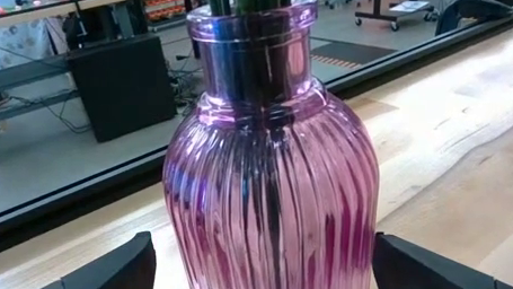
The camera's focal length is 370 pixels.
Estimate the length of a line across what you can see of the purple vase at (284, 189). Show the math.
Physical size ≈ 6.1 cm
Edge pixels: (165, 189), (377, 189)
Size in the image = 377 - 165 = 212 px
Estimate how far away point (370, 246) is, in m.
0.112
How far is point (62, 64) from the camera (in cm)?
231.6
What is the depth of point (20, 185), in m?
2.121
